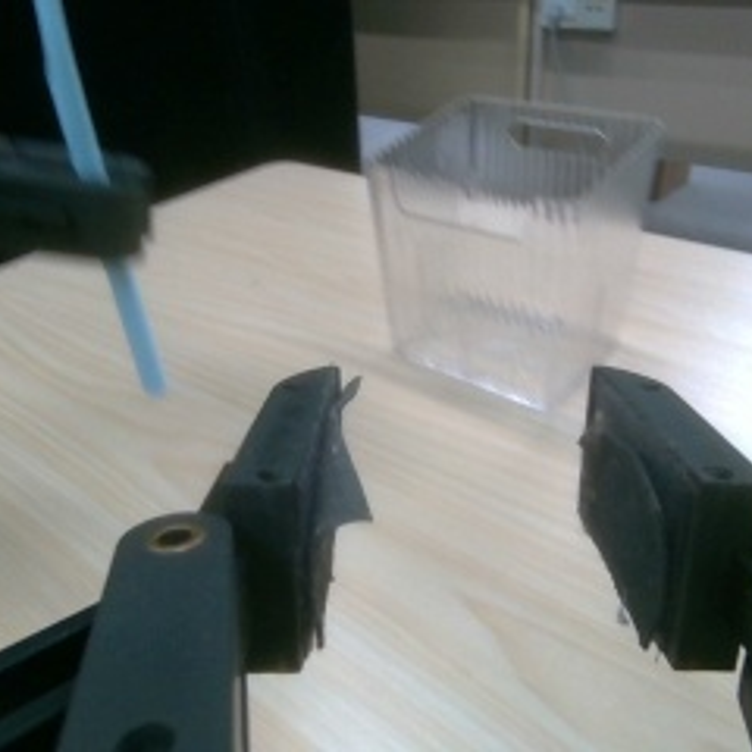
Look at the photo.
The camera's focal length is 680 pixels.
Seen from the camera, which is farther off, the toothbrush or the box? The box is farther.
the box, width Just about 126 mm.
